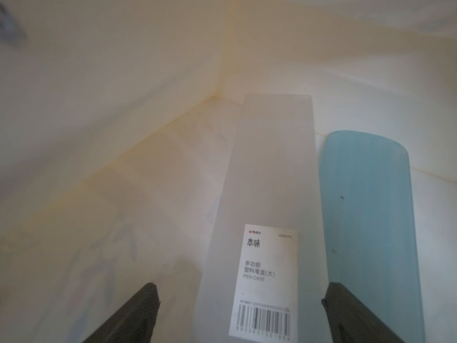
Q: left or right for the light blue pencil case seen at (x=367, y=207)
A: right
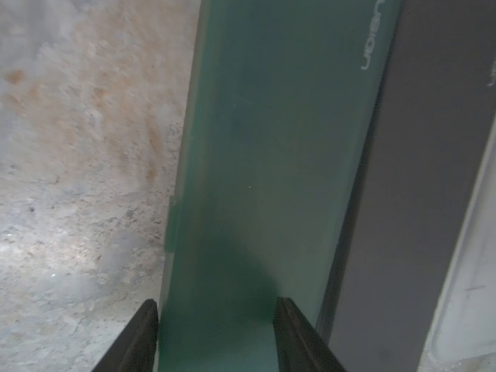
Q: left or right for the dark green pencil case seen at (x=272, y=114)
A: right
